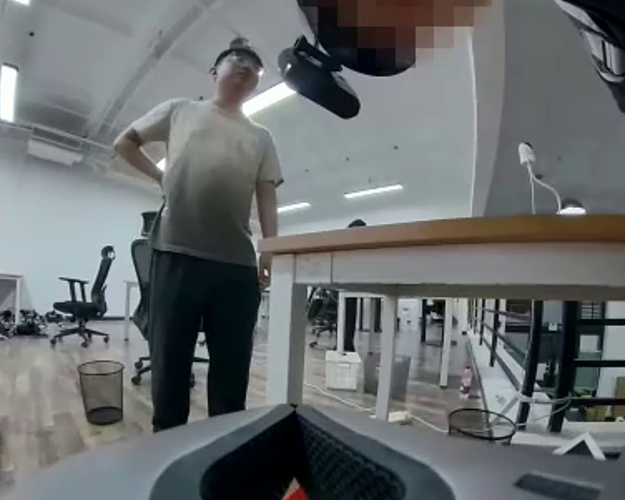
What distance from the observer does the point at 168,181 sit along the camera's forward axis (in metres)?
0.701

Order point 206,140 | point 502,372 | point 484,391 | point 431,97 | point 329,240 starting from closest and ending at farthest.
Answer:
point 329,240 → point 206,140 → point 484,391 → point 502,372 → point 431,97

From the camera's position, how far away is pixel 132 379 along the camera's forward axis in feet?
4.265

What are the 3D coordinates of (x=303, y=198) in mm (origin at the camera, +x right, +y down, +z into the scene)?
(-249, -1456, 7042)

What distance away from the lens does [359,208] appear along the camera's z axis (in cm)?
641.4

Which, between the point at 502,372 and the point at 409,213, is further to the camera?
the point at 409,213

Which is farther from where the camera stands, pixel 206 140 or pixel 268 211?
pixel 268 211

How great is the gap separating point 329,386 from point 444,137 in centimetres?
466.5

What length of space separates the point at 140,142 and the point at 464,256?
979mm

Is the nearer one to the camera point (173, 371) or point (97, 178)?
point (173, 371)

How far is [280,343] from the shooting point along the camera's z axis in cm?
40.0

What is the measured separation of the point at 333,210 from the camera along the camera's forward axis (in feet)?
21.902

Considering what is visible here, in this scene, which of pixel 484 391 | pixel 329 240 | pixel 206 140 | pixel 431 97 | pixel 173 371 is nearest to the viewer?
pixel 329 240

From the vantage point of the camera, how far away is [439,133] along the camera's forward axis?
4.208 meters

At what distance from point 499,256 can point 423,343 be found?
3954 mm

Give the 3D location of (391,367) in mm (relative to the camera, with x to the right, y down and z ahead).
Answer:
(332, 477, 938)

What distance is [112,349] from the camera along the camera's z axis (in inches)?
79.36

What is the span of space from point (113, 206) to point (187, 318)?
4.935 m

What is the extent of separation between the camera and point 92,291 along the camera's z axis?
7.163ft

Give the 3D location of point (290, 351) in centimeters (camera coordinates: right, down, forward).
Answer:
(-3.6, 16.6, 38.7)

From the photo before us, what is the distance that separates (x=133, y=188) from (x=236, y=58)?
5001 mm

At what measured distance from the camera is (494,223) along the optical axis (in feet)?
0.818

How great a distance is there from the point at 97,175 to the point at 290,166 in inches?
160.65
